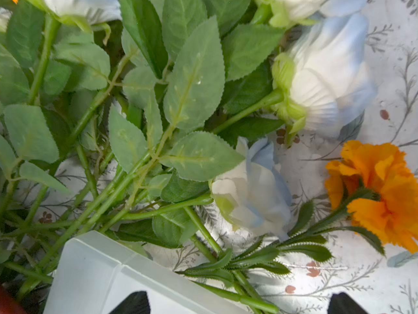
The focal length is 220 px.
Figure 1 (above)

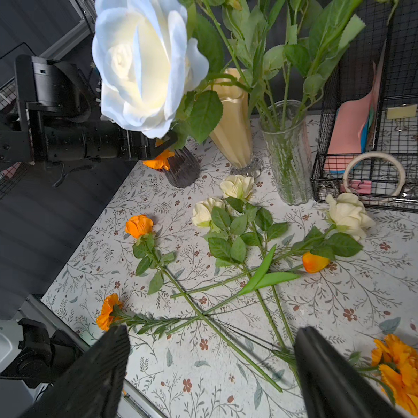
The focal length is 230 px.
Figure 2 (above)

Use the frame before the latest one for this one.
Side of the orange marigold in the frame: right.
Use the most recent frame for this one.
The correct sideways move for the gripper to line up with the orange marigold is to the right.
